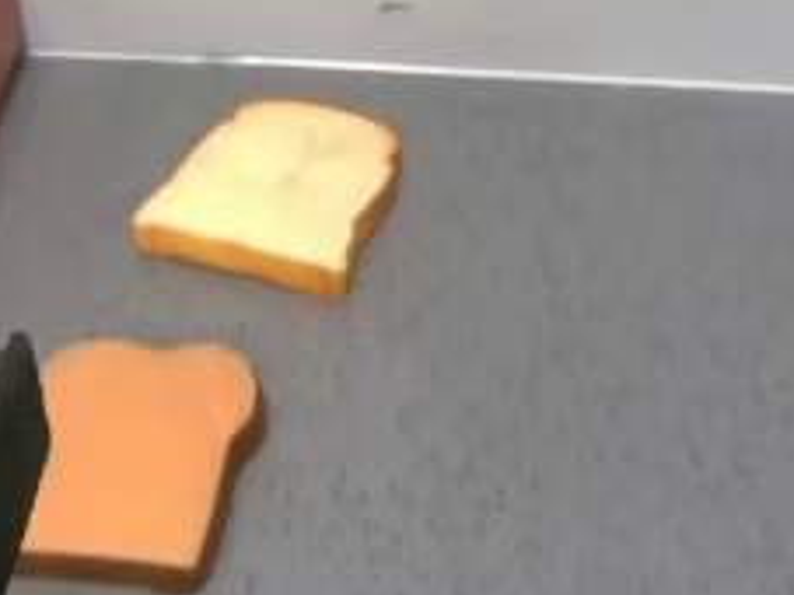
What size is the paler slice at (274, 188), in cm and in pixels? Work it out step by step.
True size ≈ 9.4 cm
Edge pixels: (181, 167), (379, 213)
Size in the image = √((379 - 181)² + (213 - 167)²) = 203 px
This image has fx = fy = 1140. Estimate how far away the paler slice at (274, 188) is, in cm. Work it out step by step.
Depth = focal length × true size / size in the image = 1140 × 9.4 / 203 = 52.8 cm
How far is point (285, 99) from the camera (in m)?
0.570
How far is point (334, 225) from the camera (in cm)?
49.9
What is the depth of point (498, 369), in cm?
47.3
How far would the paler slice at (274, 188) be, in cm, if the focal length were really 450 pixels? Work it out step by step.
Depth = focal length × true size / size in the image = 450 × 9.4 / 203 = 20.8 cm
